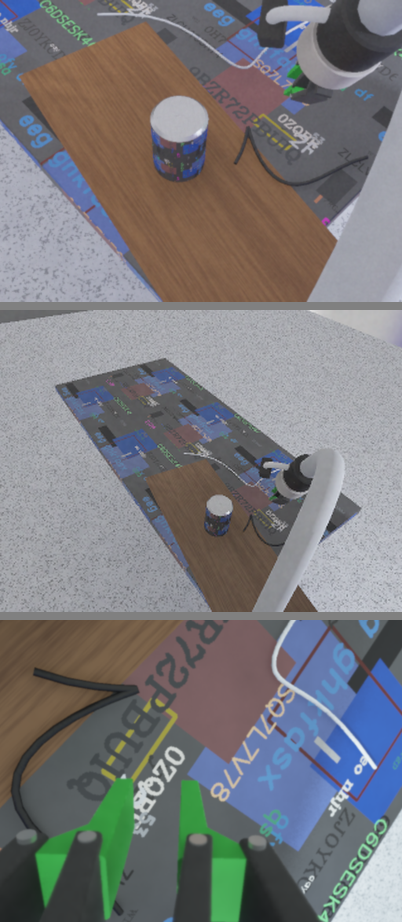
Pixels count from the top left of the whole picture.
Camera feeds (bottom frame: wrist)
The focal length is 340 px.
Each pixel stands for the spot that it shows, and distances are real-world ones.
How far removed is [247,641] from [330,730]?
12.4 cm

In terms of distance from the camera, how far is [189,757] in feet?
0.926

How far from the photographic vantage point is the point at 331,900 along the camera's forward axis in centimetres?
38.9

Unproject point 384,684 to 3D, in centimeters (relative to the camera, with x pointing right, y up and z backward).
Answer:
(18.9, 9.0, -35.3)

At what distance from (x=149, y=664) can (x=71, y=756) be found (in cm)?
8.9

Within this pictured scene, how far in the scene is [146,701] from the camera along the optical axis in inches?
10.16

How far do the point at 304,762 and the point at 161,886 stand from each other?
17.8 cm

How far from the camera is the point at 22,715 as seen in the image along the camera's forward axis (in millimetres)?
226

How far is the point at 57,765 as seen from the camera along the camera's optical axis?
24.2cm

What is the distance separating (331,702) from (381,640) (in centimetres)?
8.4

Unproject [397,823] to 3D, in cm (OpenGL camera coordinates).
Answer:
(102.4, -27.2, -179.2)

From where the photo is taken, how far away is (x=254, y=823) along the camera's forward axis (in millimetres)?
323

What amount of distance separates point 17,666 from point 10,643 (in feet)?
0.048

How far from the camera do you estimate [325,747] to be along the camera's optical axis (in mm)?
339

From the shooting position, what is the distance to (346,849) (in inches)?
15.01

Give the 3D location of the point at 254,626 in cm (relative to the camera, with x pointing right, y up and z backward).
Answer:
(4.5, 12.0, -28.1)

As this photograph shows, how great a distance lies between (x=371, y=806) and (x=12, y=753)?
1.174 feet

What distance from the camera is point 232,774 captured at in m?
0.302
